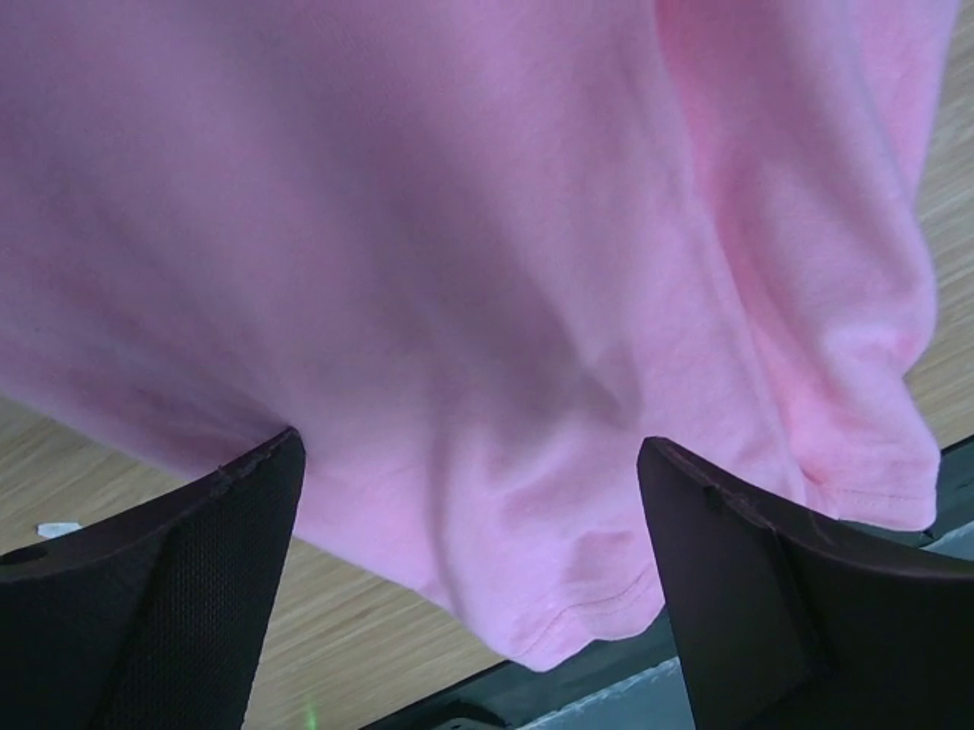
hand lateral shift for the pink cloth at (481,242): right: 0.2 cm
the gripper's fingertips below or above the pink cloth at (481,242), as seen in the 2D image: below
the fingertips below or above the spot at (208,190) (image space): below
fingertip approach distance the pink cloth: 1.7 cm
